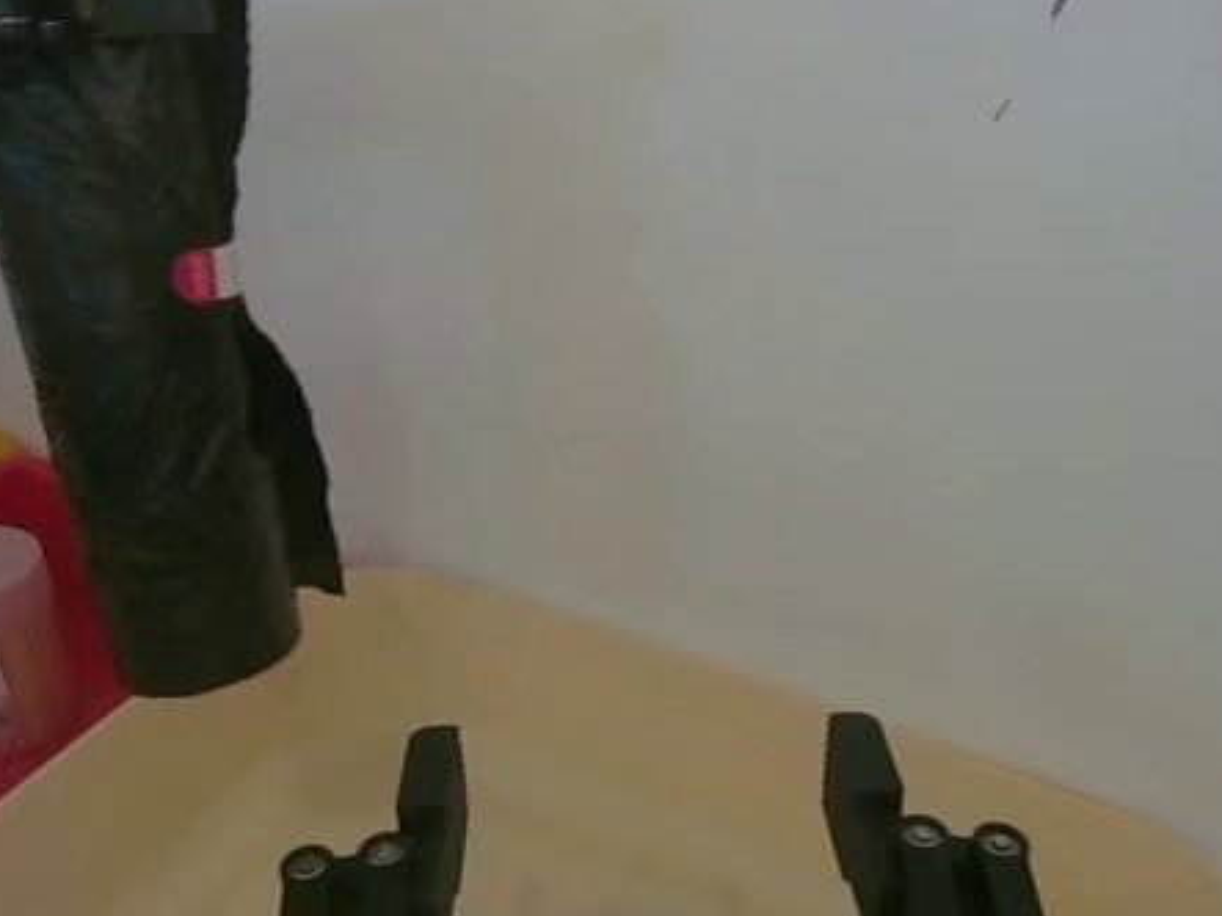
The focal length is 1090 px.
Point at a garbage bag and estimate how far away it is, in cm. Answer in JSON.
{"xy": [97, 144], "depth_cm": 19.0}
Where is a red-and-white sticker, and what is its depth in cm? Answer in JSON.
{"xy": [202, 271], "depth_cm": 20.8}
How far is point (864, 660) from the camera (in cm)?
36.6
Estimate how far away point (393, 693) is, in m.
0.444
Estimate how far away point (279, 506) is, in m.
0.246
